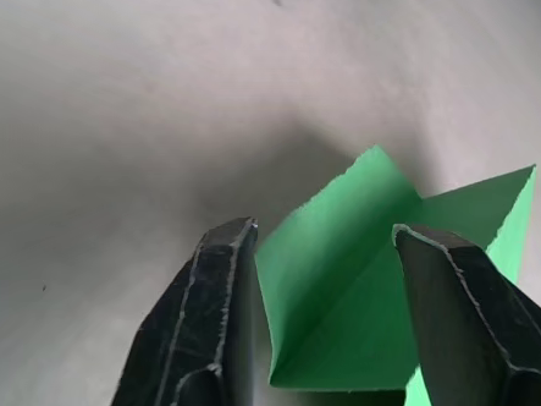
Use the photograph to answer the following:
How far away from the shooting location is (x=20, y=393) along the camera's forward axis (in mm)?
87

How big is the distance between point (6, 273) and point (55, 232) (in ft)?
0.039

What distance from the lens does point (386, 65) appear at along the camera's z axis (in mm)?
220

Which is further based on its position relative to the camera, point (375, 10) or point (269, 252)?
point (375, 10)

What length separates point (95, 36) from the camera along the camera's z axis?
12.1cm

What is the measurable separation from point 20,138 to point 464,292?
0.295 feet

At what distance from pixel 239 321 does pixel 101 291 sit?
4.6 cm

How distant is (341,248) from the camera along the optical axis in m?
0.141

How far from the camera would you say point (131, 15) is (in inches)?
5.13

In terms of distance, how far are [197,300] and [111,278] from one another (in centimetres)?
4.2

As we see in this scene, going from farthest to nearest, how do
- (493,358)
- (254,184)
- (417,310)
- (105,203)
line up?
(254,184)
(105,203)
(417,310)
(493,358)

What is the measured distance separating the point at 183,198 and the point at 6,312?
0.155 ft

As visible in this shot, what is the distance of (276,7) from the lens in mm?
177

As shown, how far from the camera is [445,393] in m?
0.075

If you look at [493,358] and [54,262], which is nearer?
[493,358]

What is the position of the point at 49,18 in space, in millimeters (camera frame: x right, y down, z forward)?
(-52, -44, 114)

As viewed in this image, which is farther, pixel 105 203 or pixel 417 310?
pixel 105 203

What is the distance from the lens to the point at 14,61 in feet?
0.343

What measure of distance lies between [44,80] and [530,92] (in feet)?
1.194

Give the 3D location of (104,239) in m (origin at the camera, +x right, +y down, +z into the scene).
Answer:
(-0.036, 0.008, 0.106)

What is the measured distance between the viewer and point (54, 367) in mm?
91

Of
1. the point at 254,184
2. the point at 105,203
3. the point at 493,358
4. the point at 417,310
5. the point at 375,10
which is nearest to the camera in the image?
the point at 493,358

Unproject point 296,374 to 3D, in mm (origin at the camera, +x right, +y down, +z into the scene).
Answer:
(6, 42, 119)
